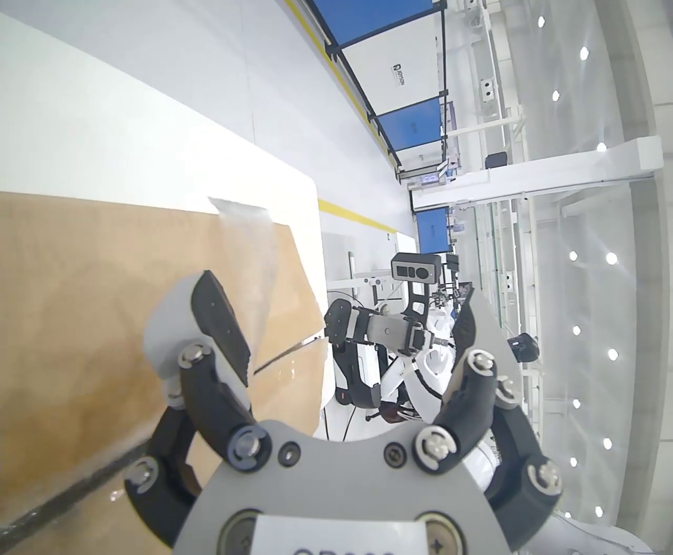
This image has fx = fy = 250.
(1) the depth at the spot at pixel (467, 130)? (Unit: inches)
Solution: about 195.4 inches
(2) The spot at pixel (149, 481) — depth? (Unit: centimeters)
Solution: about 6.1 centimeters
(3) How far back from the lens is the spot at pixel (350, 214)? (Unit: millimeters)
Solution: about 2767 millimeters
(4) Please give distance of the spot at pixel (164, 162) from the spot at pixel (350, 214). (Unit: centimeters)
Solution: about 254.6 centimeters
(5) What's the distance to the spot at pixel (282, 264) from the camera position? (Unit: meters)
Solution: about 0.249 meters
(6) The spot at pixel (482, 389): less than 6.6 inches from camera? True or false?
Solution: true
